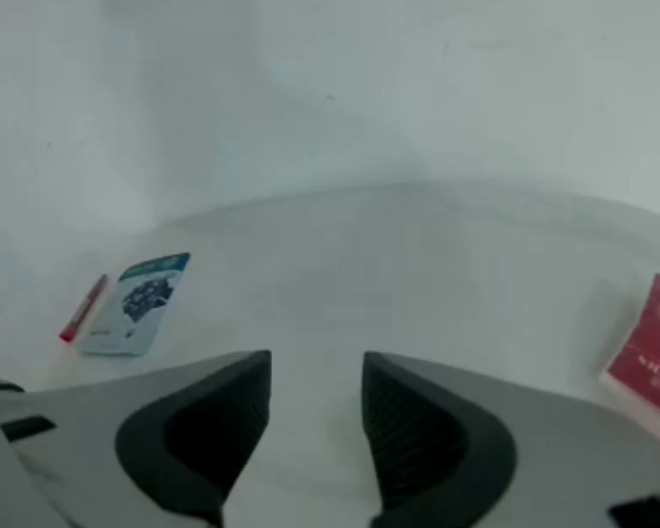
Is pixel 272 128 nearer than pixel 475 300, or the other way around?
pixel 475 300

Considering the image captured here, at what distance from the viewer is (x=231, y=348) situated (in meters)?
0.208

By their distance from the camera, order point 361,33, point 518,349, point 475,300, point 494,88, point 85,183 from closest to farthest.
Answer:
point 518,349, point 475,300, point 361,33, point 494,88, point 85,183

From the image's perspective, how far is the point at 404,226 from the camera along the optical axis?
275mm

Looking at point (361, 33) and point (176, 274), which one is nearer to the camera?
point (361, 33)

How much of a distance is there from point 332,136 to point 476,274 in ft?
0.774

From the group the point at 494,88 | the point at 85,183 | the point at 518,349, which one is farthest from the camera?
the point at 85,183

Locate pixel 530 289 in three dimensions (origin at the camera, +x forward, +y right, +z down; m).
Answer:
(0.187, 0.164, 0.026)

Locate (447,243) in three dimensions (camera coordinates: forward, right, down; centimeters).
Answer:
(24.4, 11.6, -1.8)

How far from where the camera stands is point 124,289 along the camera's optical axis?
284mm

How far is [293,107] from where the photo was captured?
284 millimetres

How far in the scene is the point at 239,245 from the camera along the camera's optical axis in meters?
0.308

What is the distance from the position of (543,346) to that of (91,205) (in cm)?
64.6

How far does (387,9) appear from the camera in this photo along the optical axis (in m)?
0.200

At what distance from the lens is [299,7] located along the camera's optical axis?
0.661 feet

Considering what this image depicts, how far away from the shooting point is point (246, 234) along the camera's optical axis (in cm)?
32.1

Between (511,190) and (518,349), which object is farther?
(511,190)

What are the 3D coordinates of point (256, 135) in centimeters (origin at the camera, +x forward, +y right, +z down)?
(30.7, -9.7, -16.9)

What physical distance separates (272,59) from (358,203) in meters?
0.209

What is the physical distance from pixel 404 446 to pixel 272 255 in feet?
0.780

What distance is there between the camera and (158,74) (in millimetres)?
244

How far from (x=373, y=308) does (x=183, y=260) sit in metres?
0.247

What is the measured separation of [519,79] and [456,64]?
3.61 inches
